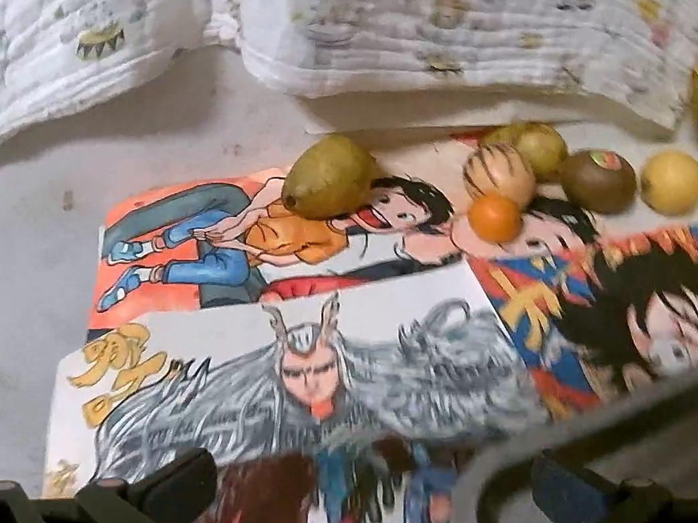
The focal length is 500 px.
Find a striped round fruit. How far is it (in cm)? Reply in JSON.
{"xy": [498, 173], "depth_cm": 32.6}
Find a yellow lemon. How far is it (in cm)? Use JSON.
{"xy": [672, 183], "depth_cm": 33.6}
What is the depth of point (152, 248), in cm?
31.9
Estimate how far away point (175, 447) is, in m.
0.212
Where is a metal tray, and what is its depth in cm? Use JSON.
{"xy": [670, 391], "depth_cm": 22.5}
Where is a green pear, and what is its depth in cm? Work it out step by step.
Pixel: (328, 176)
Opposite edges: (308, 219), (354, 141)
Size in pixels = sqrt((354 - 308)^2 + (219 - 141)^2) = 91 px
True size ≈ 6.4 cm
Distance from the camera = focal length * true size / size in pixels = 500 * 6.4 / 91 = 35.2 cm
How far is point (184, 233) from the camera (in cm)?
32.9
